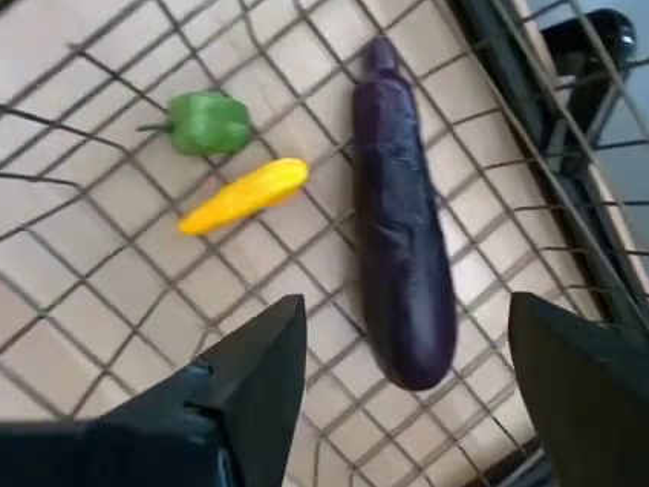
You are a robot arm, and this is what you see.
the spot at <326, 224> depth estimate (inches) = 9.7
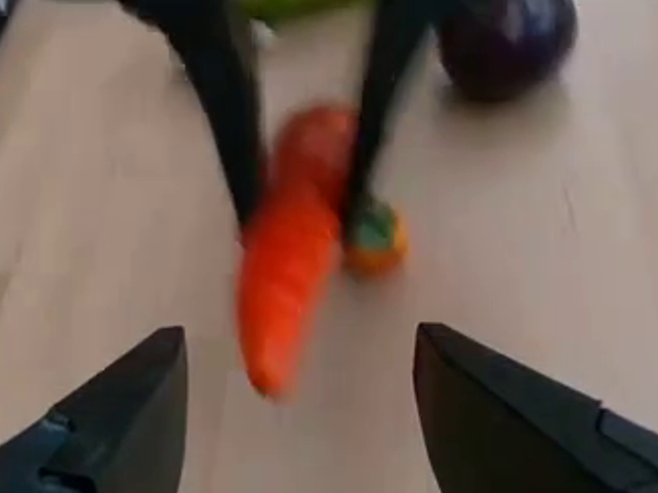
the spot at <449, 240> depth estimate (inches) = 13.1
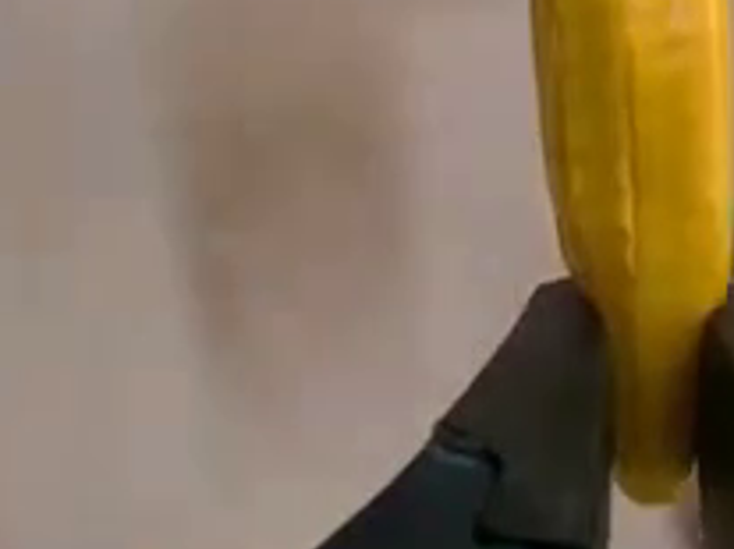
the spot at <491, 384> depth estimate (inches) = 3.3
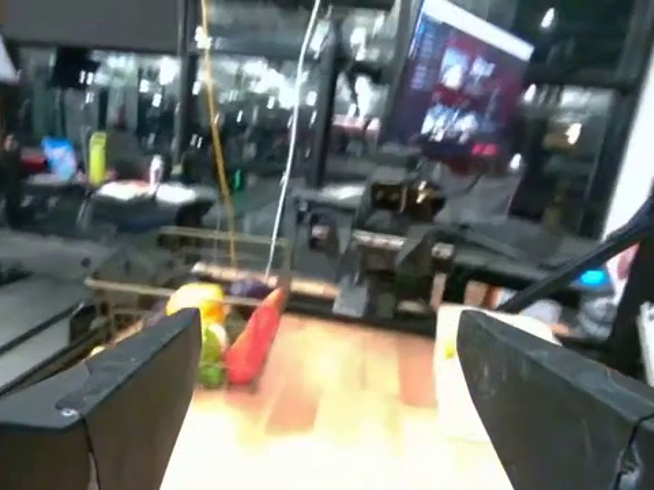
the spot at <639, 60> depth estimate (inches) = 135.2
